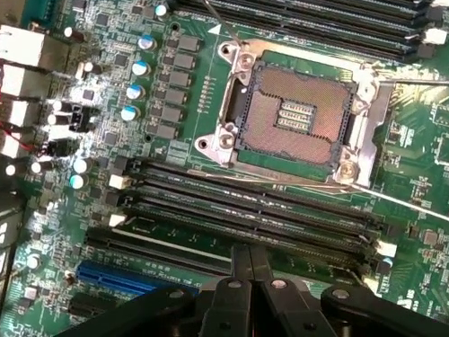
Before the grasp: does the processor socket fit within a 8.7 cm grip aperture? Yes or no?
Yes
